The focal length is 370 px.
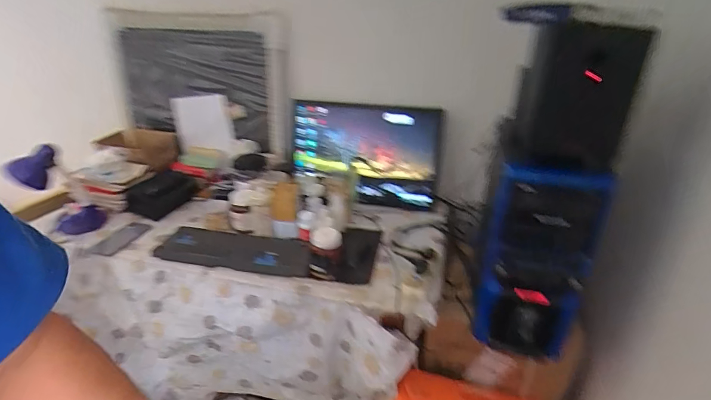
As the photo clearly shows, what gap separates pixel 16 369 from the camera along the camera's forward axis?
0.311 meters

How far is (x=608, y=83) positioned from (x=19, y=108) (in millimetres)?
1815

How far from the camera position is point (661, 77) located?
55.6cm

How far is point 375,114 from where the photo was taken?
1.236m

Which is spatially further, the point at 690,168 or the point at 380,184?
the point at 380,184

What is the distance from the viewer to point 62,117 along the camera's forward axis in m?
1.394

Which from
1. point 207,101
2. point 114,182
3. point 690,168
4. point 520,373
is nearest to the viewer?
point 690,168

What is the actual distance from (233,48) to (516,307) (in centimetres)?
115.1

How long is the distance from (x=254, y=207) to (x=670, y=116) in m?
0.946

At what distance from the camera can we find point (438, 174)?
1229 millimetres

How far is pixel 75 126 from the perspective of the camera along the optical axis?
1.411m

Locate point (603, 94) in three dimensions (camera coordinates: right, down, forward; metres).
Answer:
(0.390, -0.167, 0.588)

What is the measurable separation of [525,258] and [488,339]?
22.7 centimetres

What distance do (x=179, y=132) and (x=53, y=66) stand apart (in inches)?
19.24

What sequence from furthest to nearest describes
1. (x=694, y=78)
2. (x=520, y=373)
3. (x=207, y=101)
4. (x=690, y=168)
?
(x=207, y=101) → (x=520, y=373) → (x=690, y=168) → (x=694, y=78)

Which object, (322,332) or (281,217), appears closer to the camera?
(322,332)

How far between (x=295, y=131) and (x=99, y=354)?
3.413ft

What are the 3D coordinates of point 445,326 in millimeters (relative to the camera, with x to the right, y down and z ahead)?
(224, 315, 928)

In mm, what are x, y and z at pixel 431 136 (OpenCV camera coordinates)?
(247, -206, 1213)

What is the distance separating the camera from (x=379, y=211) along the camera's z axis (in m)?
1.312

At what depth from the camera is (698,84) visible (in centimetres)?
62.2

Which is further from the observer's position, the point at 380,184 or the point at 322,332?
the point at 380,184

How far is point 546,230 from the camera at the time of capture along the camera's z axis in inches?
28.08
